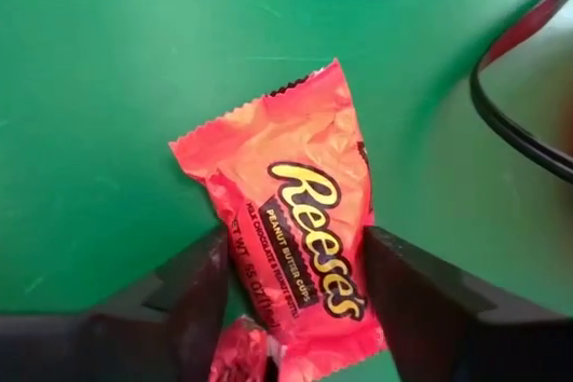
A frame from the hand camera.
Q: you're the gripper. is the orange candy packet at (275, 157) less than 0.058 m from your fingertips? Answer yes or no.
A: Yes
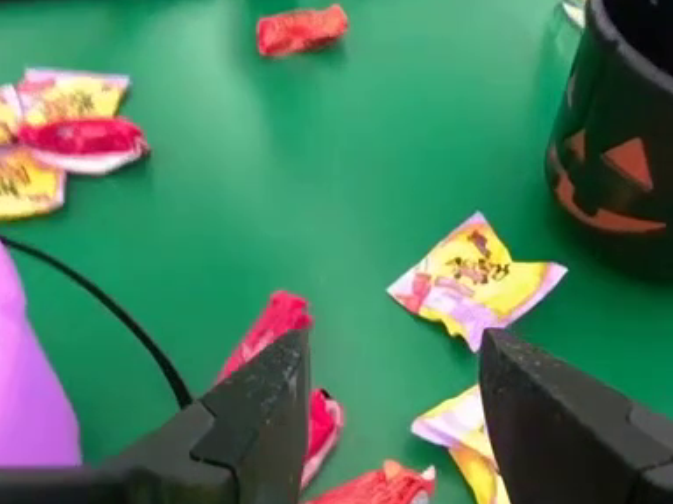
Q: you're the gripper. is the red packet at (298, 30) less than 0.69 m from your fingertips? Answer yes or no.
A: Yes
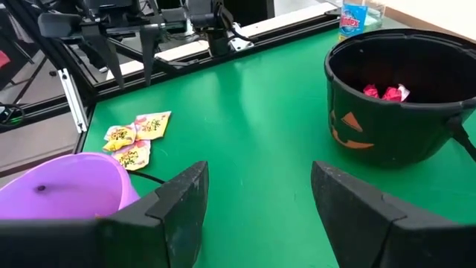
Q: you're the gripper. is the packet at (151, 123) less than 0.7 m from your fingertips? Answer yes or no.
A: Yes
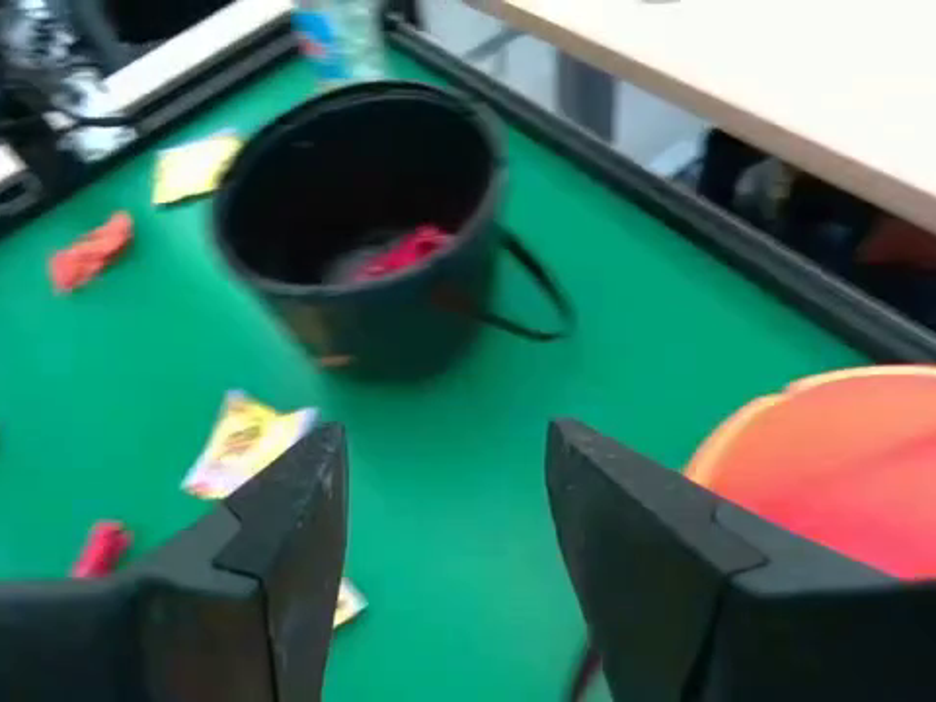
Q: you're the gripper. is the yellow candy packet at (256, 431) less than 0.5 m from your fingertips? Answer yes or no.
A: Yes
